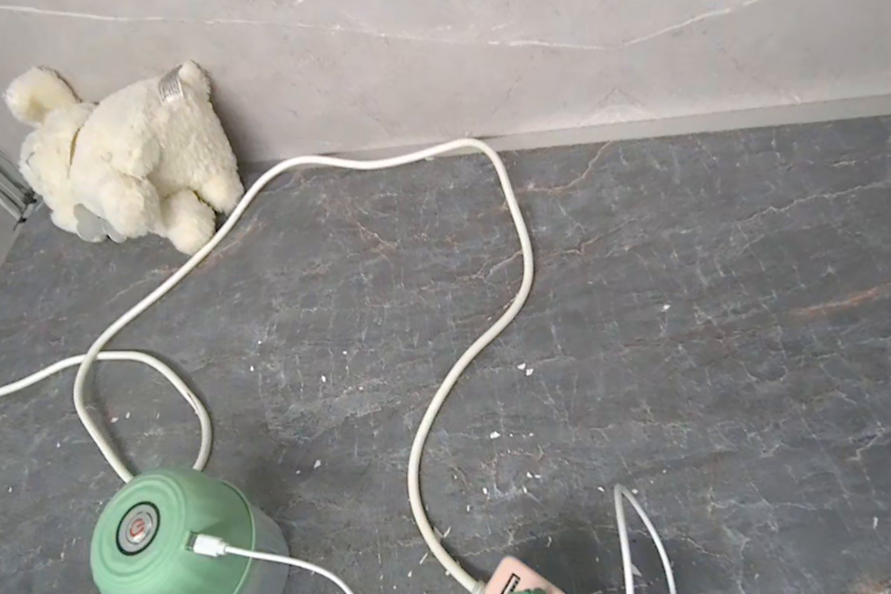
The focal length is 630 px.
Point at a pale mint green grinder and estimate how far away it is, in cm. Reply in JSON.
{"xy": [187, 592], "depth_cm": 34.3}
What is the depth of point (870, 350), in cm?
40.2
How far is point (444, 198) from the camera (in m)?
0.568
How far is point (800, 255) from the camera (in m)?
0.446
